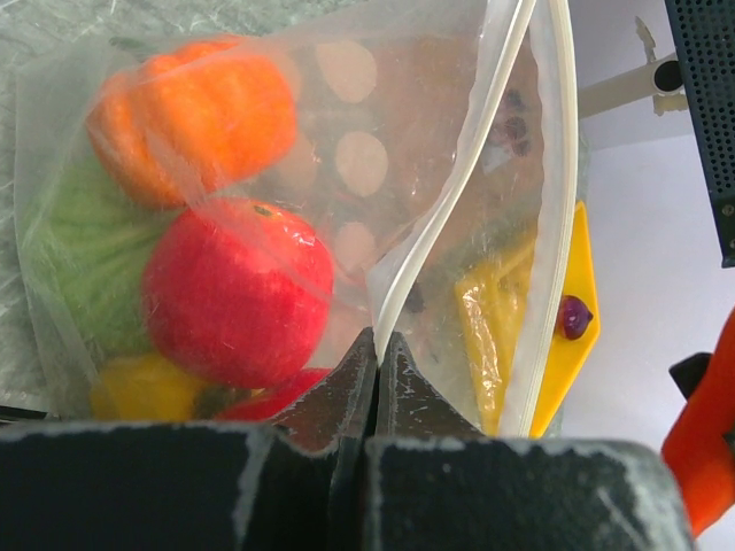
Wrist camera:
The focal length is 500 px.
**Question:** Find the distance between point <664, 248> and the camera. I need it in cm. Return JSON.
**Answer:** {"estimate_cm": 88.8}

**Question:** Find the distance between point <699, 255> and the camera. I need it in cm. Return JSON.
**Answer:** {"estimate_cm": 84.6}

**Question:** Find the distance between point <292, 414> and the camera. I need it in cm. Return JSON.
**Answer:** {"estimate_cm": 8.3}

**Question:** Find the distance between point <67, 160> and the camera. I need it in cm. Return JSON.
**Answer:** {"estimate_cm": 27.9}

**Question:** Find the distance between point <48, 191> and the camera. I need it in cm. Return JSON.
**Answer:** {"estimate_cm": 27.6}

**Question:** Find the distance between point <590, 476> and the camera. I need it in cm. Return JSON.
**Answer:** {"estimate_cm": 3.1}

